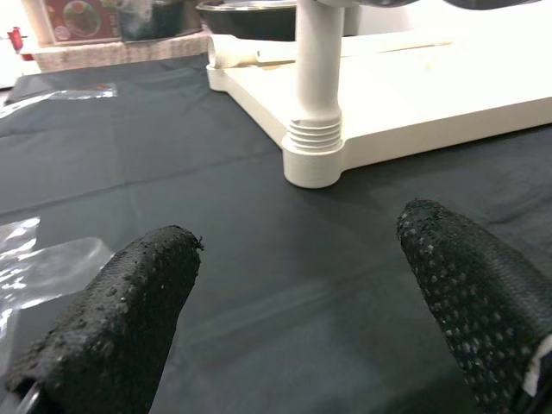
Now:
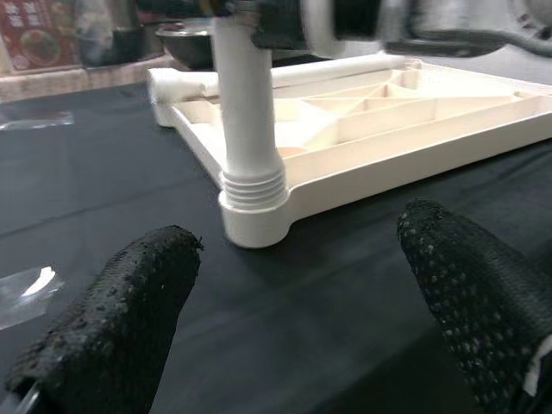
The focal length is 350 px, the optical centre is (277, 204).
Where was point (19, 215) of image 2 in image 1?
[67, 183]
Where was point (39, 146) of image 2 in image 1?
[83, 116]
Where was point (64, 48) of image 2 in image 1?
[104, 20]
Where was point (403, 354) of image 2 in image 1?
hidden
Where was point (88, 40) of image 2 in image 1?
[128, 12]
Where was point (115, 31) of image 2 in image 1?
[154, 4]
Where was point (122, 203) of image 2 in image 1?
[169, 178]
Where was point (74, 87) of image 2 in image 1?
[113, 60]
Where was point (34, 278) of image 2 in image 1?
[86, 248]
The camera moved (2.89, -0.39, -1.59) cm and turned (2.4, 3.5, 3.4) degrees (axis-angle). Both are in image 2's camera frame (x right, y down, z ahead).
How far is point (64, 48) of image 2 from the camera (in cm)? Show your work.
Same point in image 1: (104, 20)
Lens distortion: small
With the camera's turn undone = (104, 20) rotated by (-2.4, -3.5, -3.4) degrees = (70, 44)
Parallax in x = 70 - 64 = 6 px, too small to triangulate
Depth by eye ≈ 100.2 cm
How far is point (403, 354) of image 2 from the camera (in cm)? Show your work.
Same point in image 1: hidden, so can't triangulate
Depth by eye ≈ 19.7 cm
